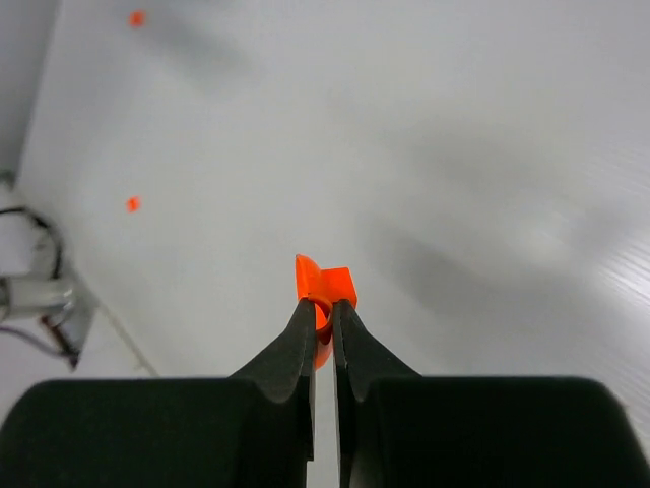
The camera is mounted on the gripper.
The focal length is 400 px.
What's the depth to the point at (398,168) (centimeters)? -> About 33.0cm
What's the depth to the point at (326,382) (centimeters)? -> About 9.3cm
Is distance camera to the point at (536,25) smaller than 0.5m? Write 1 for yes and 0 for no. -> 1
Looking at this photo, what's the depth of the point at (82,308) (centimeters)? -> About 59.3cm
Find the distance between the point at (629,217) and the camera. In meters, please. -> About 0.248m
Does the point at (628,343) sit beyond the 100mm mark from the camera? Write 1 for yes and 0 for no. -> 1
